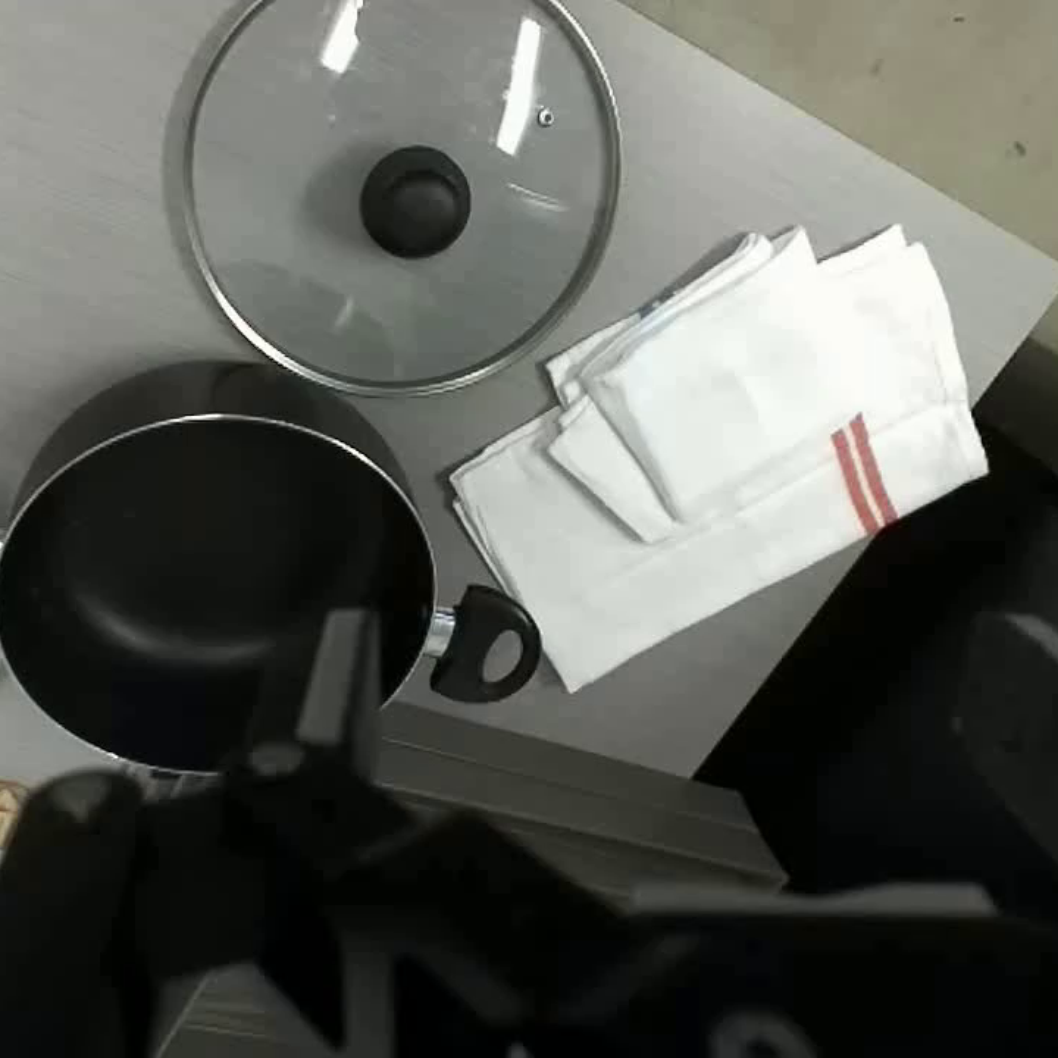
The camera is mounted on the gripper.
Q: need width of the dark round knob at (415, 196)
A) 3.6 cm B) 2.3 cm C) 5.7 cm
A: C
Q: how far apart the pot handle at (487, 614) and the dark round knob at (415, 196)
A) 24.8 cm B) 11.7 cm
A: A
Q: Which is the more distant of the dark round knob at (415, 196) and the pot handle at (487, 614)?
A) the dark round knob B) the pot handle
A: B
